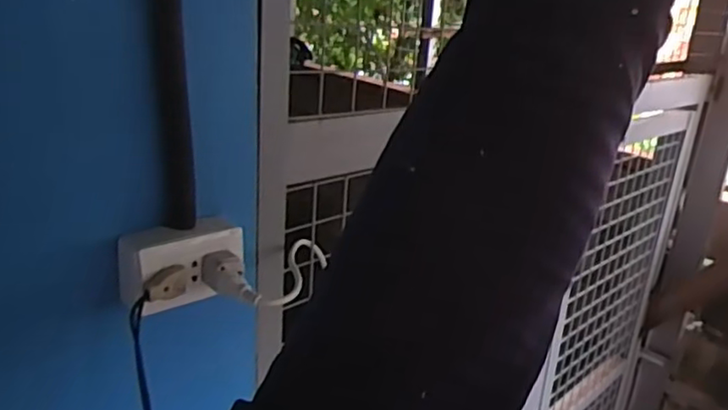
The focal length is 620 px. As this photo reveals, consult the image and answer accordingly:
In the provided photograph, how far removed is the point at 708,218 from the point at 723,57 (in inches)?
19.15

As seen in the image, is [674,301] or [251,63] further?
[674,301]

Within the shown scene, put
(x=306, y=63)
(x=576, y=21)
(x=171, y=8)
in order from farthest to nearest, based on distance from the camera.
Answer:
(x=306, y=63)
(x=171, y=8)
(x=576, y=21)

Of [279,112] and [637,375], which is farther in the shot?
[637,375]

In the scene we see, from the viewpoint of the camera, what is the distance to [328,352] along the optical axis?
22.5 centimetres

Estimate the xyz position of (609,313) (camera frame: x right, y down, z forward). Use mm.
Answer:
(720, 317, 1835)

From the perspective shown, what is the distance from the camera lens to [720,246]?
1.930 m

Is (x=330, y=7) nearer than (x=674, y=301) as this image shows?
Yes

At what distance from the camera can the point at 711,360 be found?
80.84 inches

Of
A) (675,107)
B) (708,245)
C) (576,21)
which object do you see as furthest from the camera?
(708,245)

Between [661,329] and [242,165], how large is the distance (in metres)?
1.869

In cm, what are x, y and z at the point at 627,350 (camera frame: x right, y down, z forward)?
(87.1, 48.0, 206.4)

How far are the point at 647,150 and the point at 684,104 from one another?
16.4cm

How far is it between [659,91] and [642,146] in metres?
0.147

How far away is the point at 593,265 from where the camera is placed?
5.324ft

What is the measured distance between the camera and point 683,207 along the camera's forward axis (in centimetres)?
197.2

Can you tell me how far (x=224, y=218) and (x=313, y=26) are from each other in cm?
25.0

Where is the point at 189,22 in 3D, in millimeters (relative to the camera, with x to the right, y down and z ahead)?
(-166, -174, 594)

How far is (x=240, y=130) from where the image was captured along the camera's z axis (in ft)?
2.263

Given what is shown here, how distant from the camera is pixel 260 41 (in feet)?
2.240

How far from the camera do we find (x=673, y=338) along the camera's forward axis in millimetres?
2114

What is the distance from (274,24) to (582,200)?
544 mm

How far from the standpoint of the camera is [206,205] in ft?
2.213
